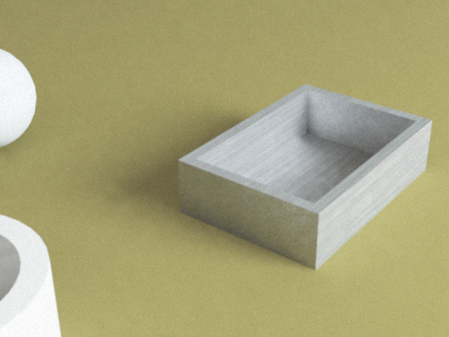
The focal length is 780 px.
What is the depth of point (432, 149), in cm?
50.3
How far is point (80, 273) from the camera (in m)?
0.39
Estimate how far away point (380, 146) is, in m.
0.49
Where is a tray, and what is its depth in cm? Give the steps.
Location: (305, 167)
Edge pixels: (200, 146), (391, 199)
Apparent size = sqrt((391 - 200)^2 + (199 - 146)^2) = 198 px
True size ≈ 11.3 cm
Distance from the camera = focal length * true size / apparent size = 780 * 11.3 / 198 = 44.5 cm
